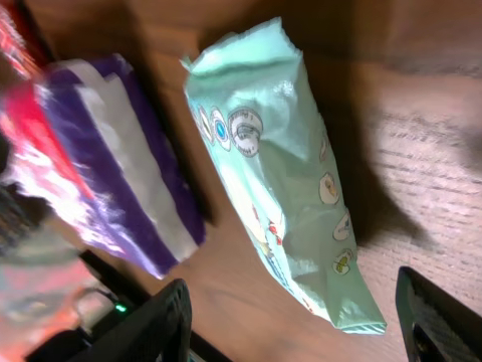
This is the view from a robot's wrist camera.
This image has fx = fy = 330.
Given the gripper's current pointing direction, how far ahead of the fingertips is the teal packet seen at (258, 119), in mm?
22mm.

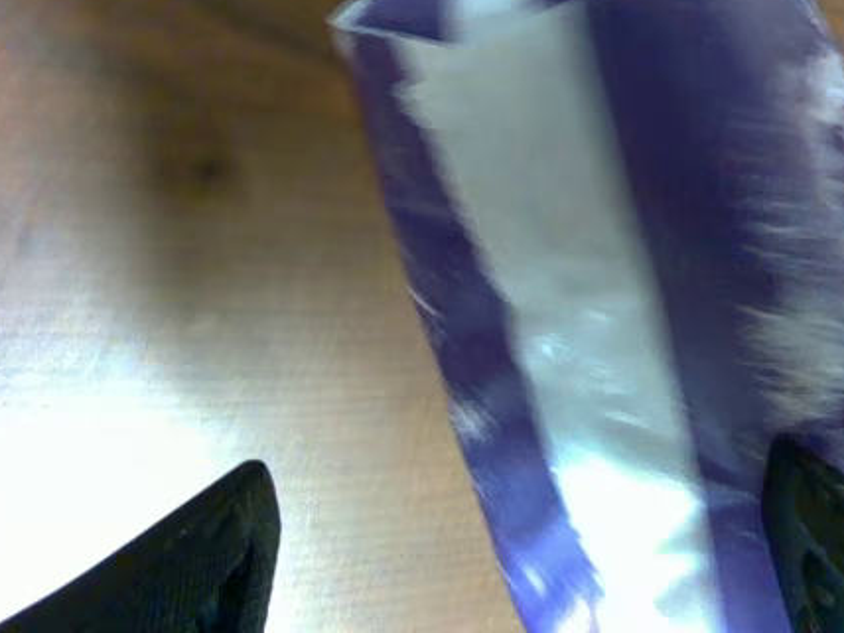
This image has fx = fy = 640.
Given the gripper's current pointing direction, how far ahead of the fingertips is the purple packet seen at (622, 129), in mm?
16mm.

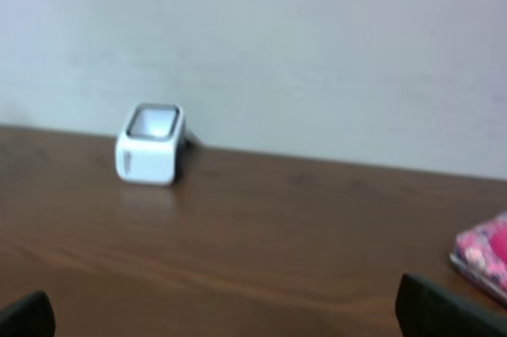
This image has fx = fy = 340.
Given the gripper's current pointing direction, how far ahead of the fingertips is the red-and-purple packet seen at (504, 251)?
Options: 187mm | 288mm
187mm

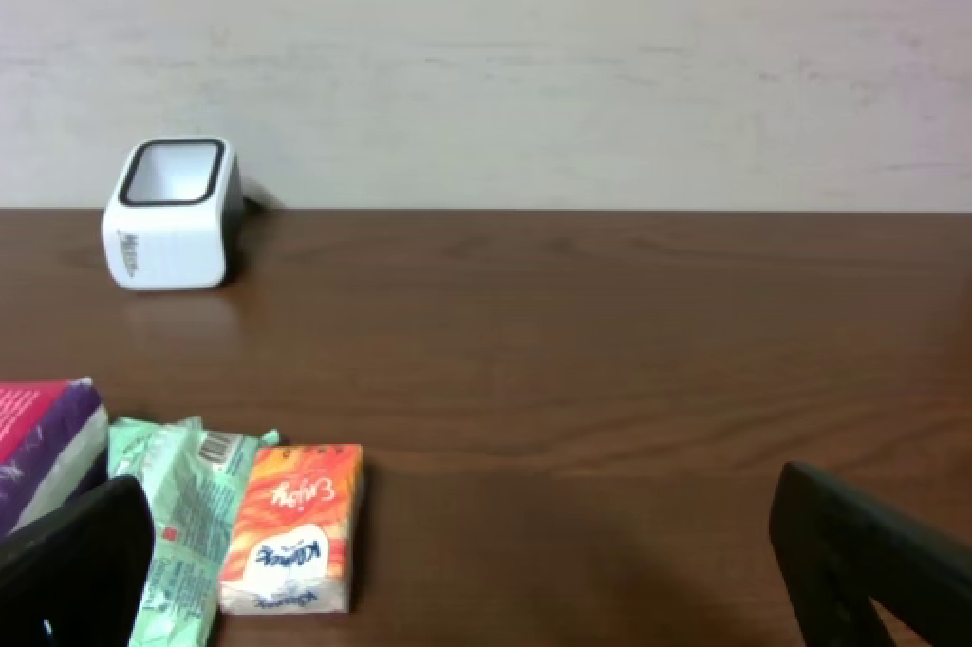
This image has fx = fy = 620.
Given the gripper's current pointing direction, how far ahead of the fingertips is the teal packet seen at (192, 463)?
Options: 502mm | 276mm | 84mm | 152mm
152mm

